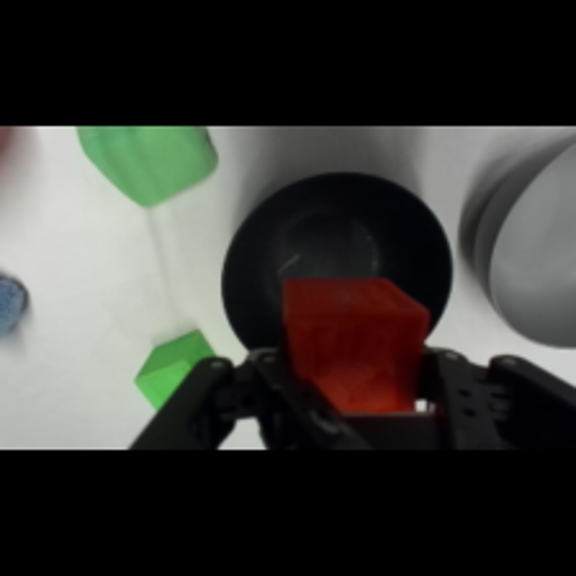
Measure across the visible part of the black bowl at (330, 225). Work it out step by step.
True span ≈ 16.7 cm
Edges: (226, 269), (445, 244)
Span in the image = √((445 − 226)² + (269 − 244)²) = 220 px
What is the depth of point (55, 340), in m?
0.33
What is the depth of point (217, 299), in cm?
31.3
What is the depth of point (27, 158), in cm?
25.9
